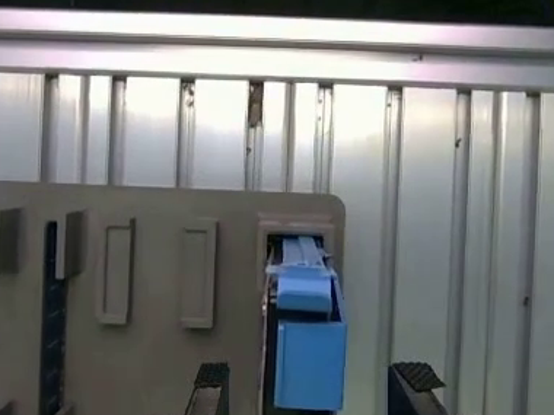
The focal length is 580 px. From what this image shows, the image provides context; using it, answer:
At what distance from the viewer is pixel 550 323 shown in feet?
1.109

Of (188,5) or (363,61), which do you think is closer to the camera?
(363,61)

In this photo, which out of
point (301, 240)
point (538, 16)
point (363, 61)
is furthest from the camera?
point (538, 16)

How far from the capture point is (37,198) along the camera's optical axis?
32.8 centimetres

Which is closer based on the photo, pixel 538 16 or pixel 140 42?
pixel 140 42

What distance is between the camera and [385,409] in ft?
1.123

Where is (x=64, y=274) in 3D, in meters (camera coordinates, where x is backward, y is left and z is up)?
(-0.308, 0.112, -0.035)

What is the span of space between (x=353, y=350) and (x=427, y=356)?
0.043 m

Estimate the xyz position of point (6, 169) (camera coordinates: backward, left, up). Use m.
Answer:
(-0.335, 0.158, 0.022)

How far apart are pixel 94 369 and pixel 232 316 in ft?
0.278

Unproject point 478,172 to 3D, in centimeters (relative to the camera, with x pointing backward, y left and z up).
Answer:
(-33.3, -11.6, 2.0)

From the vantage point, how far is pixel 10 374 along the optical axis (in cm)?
33.6

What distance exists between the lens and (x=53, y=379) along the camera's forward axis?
1.055ft

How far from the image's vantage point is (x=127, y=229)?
0.319 m

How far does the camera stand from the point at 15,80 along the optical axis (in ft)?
1.088

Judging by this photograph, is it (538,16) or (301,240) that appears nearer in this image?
(301,240)

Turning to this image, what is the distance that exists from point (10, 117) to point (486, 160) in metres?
0.277

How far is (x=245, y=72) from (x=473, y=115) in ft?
0.438

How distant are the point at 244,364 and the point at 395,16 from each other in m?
0.973

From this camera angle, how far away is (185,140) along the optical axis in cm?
33.6

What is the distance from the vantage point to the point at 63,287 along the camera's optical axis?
0.325 m

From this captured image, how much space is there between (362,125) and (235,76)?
79mm

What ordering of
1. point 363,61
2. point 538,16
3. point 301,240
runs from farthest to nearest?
point 538,16 → point 363,61 → point 301,240
